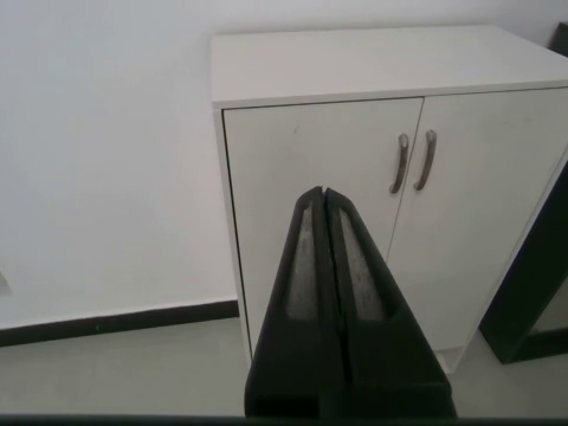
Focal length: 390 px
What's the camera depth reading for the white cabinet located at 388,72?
59.7 centimetres
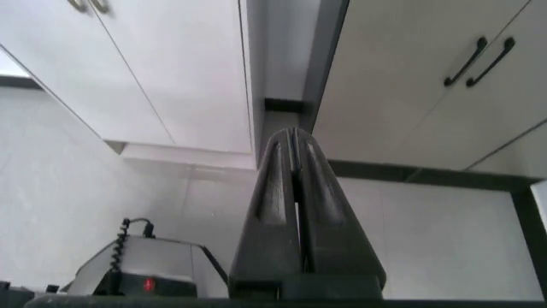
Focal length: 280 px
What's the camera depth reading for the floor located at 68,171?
111.4 centimetres
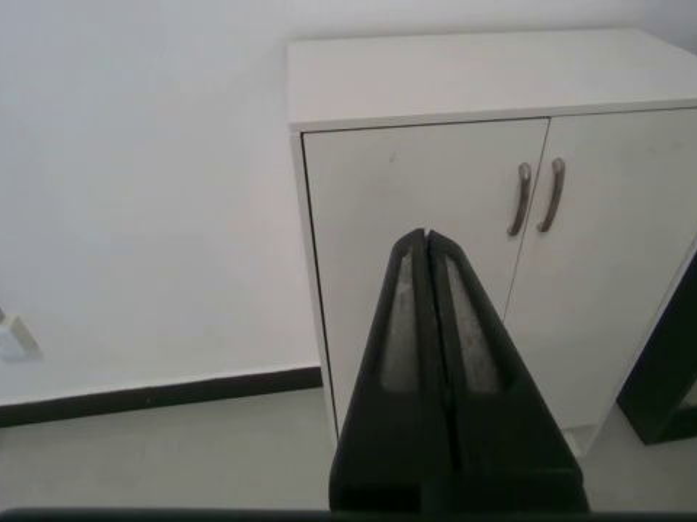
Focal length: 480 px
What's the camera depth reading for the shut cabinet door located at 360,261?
67.5 centimetres
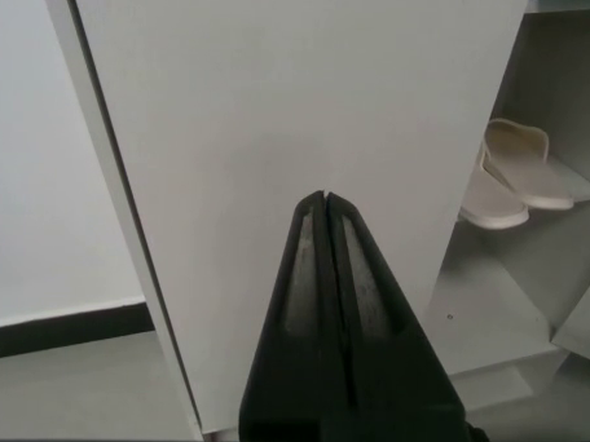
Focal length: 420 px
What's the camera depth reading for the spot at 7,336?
74.2 centimetres
